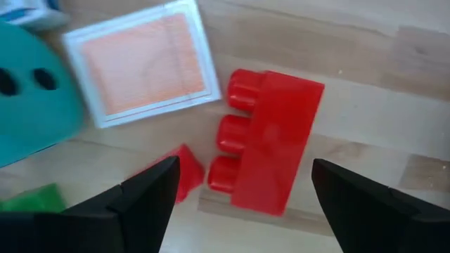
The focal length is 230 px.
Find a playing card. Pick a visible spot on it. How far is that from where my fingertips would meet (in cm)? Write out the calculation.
Where the fingertips would meet: pixel (247, 166), depth ~ 10.9 cm
Playing card: pixel (144, 63), depth ~ 15.2 cm
Ahead = object depth - fingertip depth = 15.2 - 10.9 = 4.3 cm
Right of the fingertips ~ -6.5 cm
Down from the fingertips ~ -6.1 cm
Straight-line distance = sqrt(ahead**2 + right**2 + down**2) = sqrt(4.3**2 + (-6.5)**2 + (-6.1)**2) = 9.9 cm
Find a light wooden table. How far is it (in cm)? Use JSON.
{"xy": [394, 91], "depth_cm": 16.5}
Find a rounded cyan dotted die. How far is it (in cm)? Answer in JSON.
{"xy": [31, 98], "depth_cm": 13.2}
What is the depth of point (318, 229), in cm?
19.7
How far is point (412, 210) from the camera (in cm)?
6.0
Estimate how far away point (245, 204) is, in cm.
16.0
